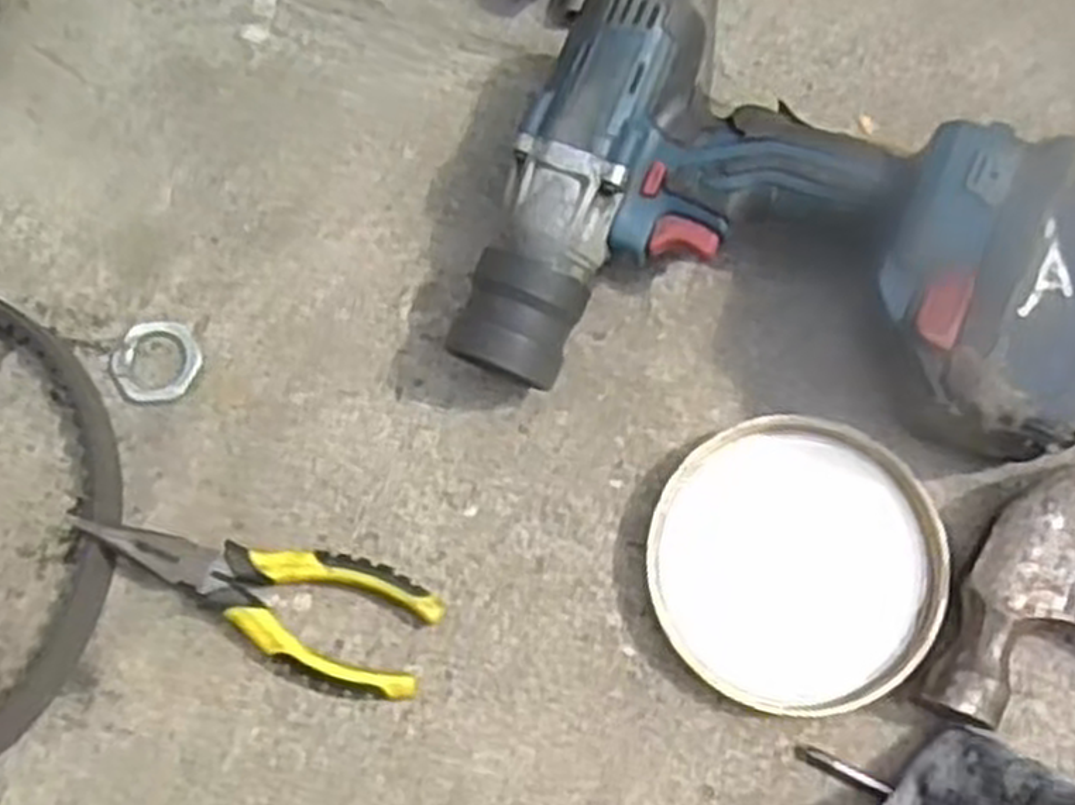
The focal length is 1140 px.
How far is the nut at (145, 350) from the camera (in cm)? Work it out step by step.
Edges: (108, 363), (203, 363)
Real size parallel to the image plane ≈ 4.4 cm
Size in the image = 203 − 108 = 95 px
Depth = focal length × real size / size in the image = 1140 × 4.4 / 95 = 52.8 cm
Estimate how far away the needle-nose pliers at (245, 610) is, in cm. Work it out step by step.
Edges: (75, 520), (414, 695)
Real size parallel to the image plane ≈ 16.1 cm
Size in the image = √((414 − 75)² + (695 − 520)²) = 382 px
Depth = focal length × real size / size in the image = 1140 × 16.1 / 382 = 48.0 cm
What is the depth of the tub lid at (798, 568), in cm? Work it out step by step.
Edges: (645, 566), (950, 566)
Real size parallel to the image plane ≈ 13.1 cm
Size in the image = 950 − 645 = 305 px
Depth = focal length × real size / size in the image = 1140 × 13.1 / 305 = 49.0 cm
